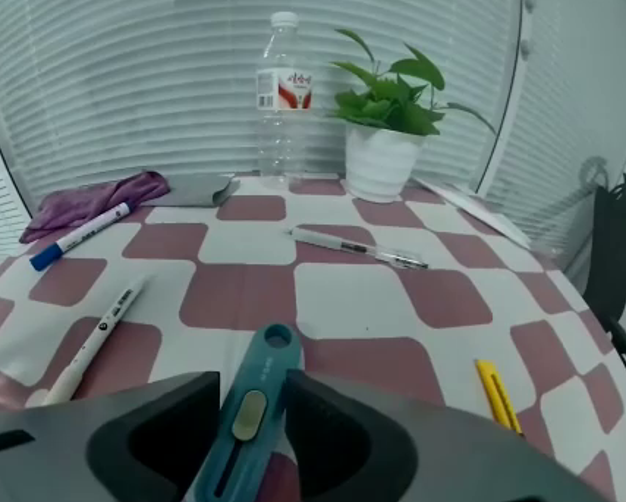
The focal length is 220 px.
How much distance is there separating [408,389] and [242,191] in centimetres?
29.3

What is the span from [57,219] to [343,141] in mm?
483

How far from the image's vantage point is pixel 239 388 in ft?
0.30

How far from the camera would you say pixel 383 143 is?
254mm

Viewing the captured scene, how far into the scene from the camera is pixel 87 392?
73 millimetres

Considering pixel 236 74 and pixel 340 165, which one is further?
pixel 340 165

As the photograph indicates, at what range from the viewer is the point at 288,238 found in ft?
0.73

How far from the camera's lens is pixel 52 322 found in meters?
0.09

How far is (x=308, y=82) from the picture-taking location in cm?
24.5

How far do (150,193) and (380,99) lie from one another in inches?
13.03

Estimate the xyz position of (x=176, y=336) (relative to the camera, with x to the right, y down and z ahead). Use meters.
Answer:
(-0.087, 0.057, 0.120)

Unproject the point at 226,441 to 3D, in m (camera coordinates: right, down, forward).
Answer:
(-0.034, 0.087, 0.075)

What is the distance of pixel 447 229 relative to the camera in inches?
11.31

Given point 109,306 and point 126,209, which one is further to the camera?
point 126,209

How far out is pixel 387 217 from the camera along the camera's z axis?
0.29 m

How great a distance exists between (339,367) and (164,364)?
0.11 m

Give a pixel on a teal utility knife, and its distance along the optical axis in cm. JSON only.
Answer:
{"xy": [244, 426], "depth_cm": 7.9}

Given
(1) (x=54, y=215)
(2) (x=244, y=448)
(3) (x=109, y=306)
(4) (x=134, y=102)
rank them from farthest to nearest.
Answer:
(4) (x=134, y=102), (1) (x=54, y=215), (3) (x=109, y=306), (2) (x=244, y=448)
